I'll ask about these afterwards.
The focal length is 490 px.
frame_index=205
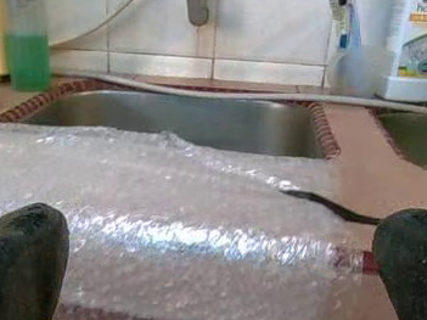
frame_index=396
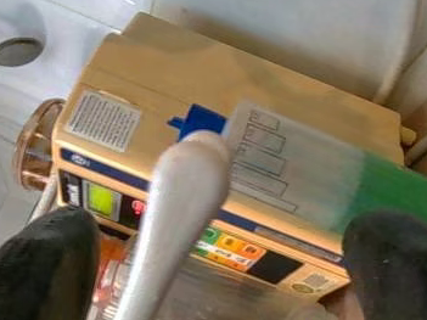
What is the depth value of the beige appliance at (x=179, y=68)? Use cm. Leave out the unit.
39.3
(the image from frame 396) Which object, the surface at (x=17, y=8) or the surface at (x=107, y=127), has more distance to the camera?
surface at (x=17, y=8)
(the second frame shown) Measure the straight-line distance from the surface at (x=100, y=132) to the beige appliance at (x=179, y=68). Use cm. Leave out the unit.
8.6
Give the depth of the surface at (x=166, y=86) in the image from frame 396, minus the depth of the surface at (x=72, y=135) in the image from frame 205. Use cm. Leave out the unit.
-9.1
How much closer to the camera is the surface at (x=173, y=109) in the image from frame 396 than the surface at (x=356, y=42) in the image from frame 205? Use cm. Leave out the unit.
36.1
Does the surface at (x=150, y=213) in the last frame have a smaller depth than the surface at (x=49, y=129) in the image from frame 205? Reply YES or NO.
YES
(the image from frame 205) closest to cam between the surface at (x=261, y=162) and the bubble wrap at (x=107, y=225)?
bubble wrap at (x=107, y=225)
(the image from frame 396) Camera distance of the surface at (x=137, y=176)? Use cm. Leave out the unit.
35.6
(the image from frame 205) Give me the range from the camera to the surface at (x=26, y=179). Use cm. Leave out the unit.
38.4
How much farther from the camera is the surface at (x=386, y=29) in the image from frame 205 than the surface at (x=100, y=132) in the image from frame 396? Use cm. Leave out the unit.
45.3
